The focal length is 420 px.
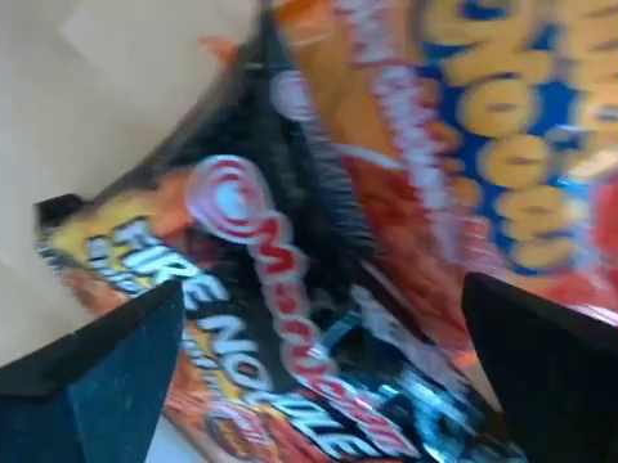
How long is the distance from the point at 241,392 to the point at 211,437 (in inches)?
1.41

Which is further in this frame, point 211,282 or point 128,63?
point 128,63

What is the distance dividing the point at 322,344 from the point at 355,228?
0.102ft

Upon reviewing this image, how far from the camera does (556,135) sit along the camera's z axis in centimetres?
9.6

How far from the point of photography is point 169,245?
11.0 centimetres

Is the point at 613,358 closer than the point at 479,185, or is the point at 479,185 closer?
the point at 613,358

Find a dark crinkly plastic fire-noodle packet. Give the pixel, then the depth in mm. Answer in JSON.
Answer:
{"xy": [252, 320], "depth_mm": 109}

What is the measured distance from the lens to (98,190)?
0.159 metres

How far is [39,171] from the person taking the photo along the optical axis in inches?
6.18

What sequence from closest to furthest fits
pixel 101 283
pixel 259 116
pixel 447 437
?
pixel 259 116 → pixel 447 437 → pixel 101 283

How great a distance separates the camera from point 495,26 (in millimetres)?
90

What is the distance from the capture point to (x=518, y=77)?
0.304 ft

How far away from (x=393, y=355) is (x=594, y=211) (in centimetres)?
5.8

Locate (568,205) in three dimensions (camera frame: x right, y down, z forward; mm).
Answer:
(60, -6, 101)

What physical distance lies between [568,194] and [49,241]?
15.3cm

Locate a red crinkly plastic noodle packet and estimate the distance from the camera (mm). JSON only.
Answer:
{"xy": [537, 167], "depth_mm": 98}

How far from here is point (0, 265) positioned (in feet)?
0.560

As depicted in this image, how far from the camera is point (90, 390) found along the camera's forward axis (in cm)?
6.2

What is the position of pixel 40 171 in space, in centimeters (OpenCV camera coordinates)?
(-10.6, -2.4, 15.7)
